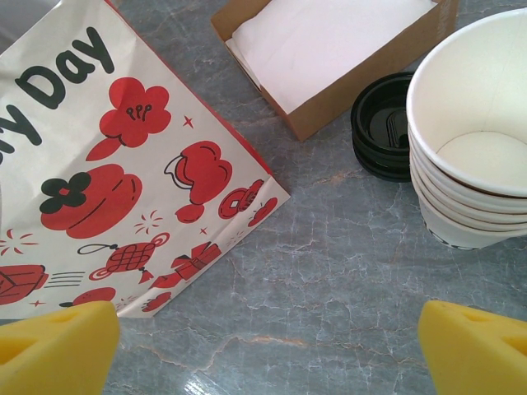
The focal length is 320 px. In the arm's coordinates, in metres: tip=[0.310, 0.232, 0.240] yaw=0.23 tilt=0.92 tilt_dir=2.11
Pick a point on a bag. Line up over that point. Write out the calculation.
Bag: pixel (132, 187)
Going straight down, the gripper lands at: (361, 326)
Offset right in the picture ≈ -0.115 m
Offset up in the picture ≈ 0.082 m
Picture right, in the arm's axes = (cos(yaw), sin(yaw)) = (cos(0.23), sin(0.23)) = (0.974, 0.228)
Picture up, in the arm's axes = (-sin(yaw), cos(yaw)) = (-0.228, 0.974)
Move = offset right × picture right + offset up × picture up = -0.115 × (0.974, 0.228) + 0.082 × (-0.228, 0.974) = (-0.131, 0.054) m
Goal = tip + move = (0.310, 0.232) + (-0.131, 0.054) = (0.179, 0.286) m
Length of the move = √((-0.131)² + 0.054²) = 0.142 m
Lined up already (within 0.02 m)? 0.142 ≥ 0.02, so no
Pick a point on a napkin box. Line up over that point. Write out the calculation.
Napkin box: pixel (434, 26)
Going straight down, the gripper lands at: (361, 326)
Offset right in the picture ≈ 0.108 m
Offset up in the picture ≈ 0.281 m
Picture right, in the arm's axes = (cos(yaw), sin(yaw)) = (cos(0.23), sin(0.23)) = (0.974, 0.228)
Picture up, in the arm's axes = (-sin(yaw), cos(yaw)) = (-0.228, 0.974)
Move = offset right × picture right + offset up × picture up = 0.108 × (0.974, 0.228) + 0.281 × (-0.228, 0.974) = (0.041, 0.298) m
Goal = tip + move = (0.310, 0.232) + (0.041, 0.298) = (0.351, 0.530) m
Length of the move = √(0.041² + 0.298²) = 0.301 m
Lined up already (within 0.02 m)? 0.301 ≥ 0.02, so no
